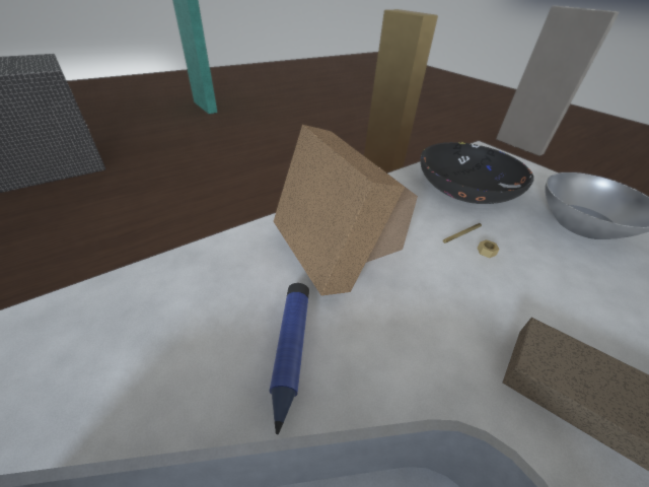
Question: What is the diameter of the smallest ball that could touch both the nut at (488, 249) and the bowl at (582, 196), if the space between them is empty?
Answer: 8.5 centimeters

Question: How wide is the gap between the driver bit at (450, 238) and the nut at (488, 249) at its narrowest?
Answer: 2.0 centimeters

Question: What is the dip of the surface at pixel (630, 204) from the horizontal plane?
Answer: 58 degrees

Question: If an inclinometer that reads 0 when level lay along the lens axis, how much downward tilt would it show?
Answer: 41 degrees

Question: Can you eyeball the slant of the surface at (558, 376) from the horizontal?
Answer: 0 degrees

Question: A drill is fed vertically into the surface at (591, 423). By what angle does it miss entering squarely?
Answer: 90 degrees

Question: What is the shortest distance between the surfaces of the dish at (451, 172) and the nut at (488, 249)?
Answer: 6.2 centimeters

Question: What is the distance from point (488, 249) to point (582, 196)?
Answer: 18.0 centimeters

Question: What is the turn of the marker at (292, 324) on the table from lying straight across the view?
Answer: 87 degrees

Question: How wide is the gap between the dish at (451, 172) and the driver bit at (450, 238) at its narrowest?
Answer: 3.1 centimeters

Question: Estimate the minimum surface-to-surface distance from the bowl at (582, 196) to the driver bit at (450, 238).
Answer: 7.7 centimeters

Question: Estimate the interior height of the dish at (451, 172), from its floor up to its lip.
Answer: 2.7 centimeters

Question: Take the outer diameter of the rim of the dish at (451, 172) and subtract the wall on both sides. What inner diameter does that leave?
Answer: 12.8 centimeters

